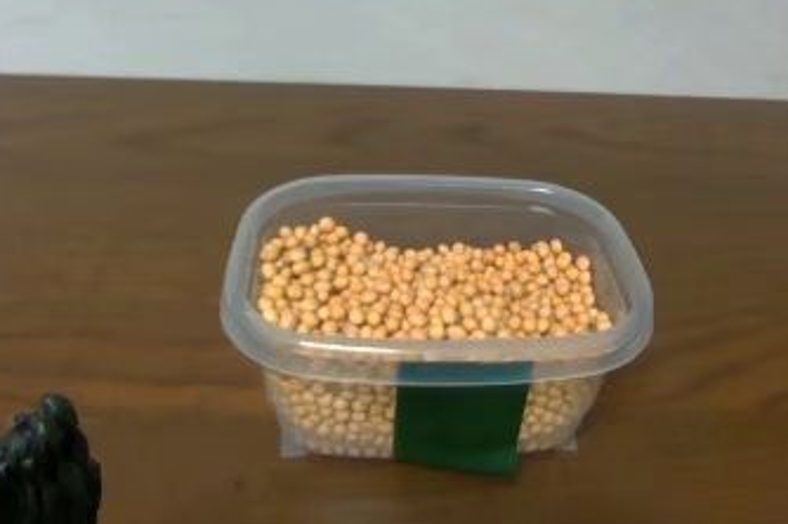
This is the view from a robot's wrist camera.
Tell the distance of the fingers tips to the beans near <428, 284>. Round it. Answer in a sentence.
Measured from the fingertips, the beans near <428, 284> is 21 centimeters away.
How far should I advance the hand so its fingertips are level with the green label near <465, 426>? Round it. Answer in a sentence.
The approach depth from the fingertips to the green label near <465, 426> is about 15 centimeters.
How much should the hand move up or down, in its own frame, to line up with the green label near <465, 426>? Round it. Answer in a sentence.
In the tool frame, the vertical correction needed to align with the green label near <465, 426> is 12 centimeters down.
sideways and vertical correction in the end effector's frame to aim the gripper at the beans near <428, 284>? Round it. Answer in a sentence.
Aligning the claw with the beans near <428, 284> in the gripper's frame takes 1 centimeter left and 8 centimeters down.
